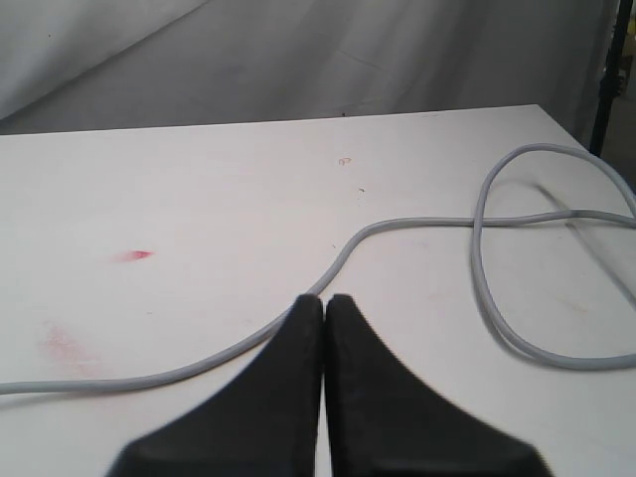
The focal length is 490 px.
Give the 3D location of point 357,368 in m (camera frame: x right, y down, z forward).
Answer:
(0.007, 0.025, 0.081)

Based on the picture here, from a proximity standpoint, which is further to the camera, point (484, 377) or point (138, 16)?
point (138, 16)

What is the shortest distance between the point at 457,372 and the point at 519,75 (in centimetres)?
73.8

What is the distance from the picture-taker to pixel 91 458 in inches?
11.12

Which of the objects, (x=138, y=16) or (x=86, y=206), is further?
(x=138, y=16)

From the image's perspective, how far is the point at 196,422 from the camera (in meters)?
0.06

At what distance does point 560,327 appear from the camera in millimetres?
348

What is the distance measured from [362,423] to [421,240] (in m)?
0.39

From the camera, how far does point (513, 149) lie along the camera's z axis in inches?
22.87

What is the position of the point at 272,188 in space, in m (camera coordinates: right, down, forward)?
(-0.048, -0.031, 0.528)

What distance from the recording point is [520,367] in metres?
0.32

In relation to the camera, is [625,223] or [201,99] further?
[201,99]

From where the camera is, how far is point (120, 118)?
3.151 ft

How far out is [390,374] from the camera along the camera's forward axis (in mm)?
80

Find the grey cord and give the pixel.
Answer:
(398, 227)

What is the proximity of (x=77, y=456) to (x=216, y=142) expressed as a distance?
42.6 cm

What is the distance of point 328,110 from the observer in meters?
0.95

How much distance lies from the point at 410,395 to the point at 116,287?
378 mm
